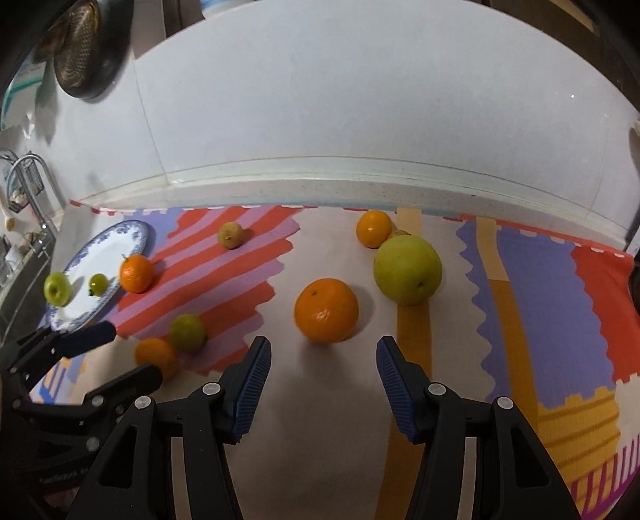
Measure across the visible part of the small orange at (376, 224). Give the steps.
Real span ≈ 3.4 cm
Opposite edges: (360, 241), (387, 214)
Apparent span = √((387 − 360)² + (241 − 214)²) = 38 px
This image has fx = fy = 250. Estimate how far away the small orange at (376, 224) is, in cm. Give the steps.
Depth = focal length × real span / apparent span = 250 × 3.4 / 38 = 22.4 cm
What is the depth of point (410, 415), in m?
0.068
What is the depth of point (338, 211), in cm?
25.1
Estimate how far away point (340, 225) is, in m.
0.243
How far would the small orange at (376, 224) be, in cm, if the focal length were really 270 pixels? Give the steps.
Depth = focal length × real span / apparent span = 270 × 3.4 / 38 = 24.2 cm
